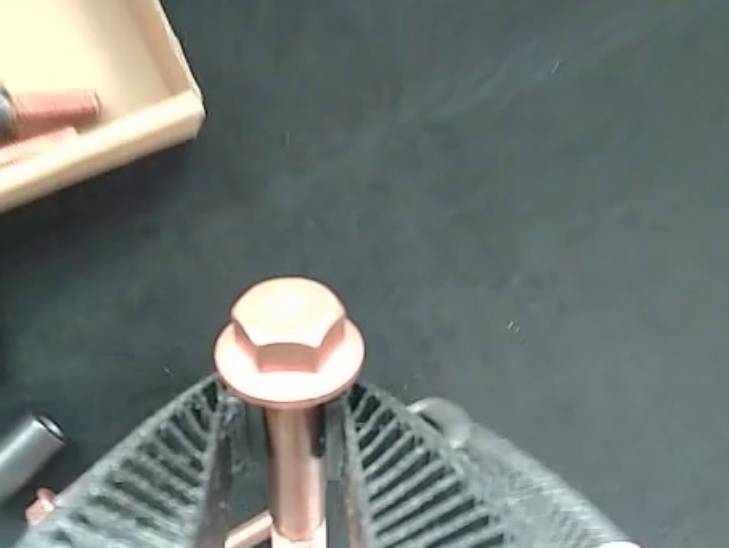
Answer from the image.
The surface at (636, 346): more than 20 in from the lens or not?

no

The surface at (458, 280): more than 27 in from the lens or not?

no

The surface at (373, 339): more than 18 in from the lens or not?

no

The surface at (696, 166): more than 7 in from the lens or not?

yes

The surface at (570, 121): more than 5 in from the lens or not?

yes

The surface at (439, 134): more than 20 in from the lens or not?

no

